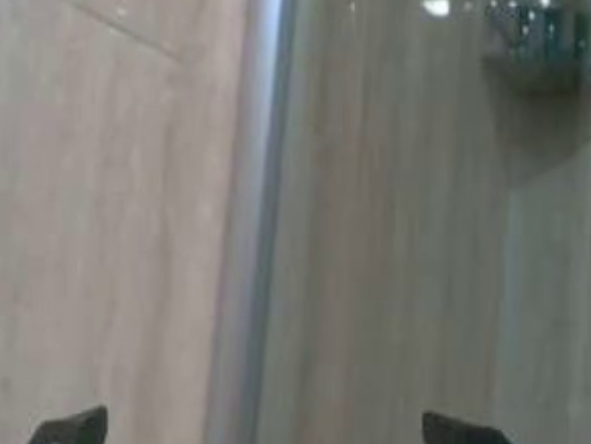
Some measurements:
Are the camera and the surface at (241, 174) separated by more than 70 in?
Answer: Nope
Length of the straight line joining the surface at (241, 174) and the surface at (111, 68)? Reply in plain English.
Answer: A straight line from the surface at (241, 174) to the surface at (111, 68) would be 16.8 cm long.
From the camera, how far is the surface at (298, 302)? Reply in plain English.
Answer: Looking through the camera, the surface at (298, 302) is about 65.9 cm away.
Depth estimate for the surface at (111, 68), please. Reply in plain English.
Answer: Relative to the camera, the surface at (111, 68) sits at a depth of 54.6 cm.
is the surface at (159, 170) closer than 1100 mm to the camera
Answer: Yep
